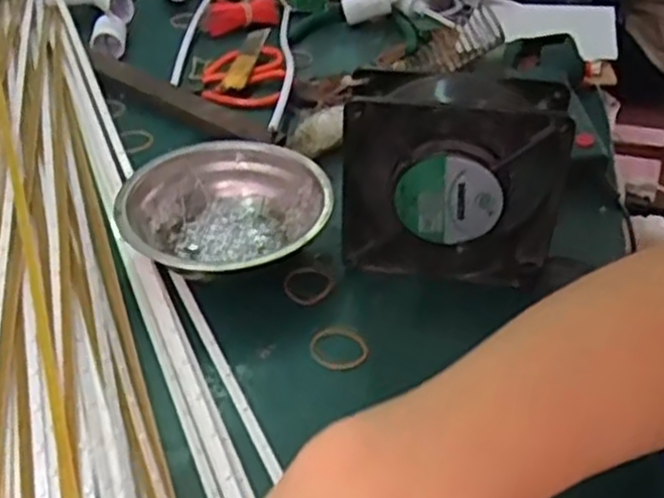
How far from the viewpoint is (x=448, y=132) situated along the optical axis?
0.424m

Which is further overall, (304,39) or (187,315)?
(304,39)

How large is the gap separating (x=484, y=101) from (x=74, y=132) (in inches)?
13.02

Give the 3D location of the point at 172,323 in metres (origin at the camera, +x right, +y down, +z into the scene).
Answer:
(-0.090, 0.042, 0.444)

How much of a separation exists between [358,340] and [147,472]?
0.447 ft

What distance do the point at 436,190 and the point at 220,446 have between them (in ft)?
0.589

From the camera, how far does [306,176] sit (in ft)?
1.659

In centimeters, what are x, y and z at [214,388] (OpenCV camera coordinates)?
(-6.2, 7.3, 41.2)

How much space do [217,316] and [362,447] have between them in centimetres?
22.4

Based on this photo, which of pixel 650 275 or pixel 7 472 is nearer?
pixel 650 275

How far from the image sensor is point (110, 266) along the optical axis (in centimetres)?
47.4

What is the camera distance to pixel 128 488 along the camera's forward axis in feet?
1.174

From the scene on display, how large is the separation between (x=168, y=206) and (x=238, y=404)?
16.3 cm

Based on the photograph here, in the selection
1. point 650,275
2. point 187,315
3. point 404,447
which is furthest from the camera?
point 187,315

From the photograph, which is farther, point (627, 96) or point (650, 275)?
point (627, 96)

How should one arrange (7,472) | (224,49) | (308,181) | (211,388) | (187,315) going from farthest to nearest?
(224,49) → (308,181) → (187,315) → (211,388) → (7,472)

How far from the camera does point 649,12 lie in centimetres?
109.0

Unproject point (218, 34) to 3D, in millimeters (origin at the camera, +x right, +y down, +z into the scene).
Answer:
(-108, -204, 746)

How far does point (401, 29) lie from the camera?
75.1 cm

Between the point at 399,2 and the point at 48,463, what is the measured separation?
54.8 centimetres

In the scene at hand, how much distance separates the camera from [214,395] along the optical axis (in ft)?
1.337

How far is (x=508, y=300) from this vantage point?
0.473 metres

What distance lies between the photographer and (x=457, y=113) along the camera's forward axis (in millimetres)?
411
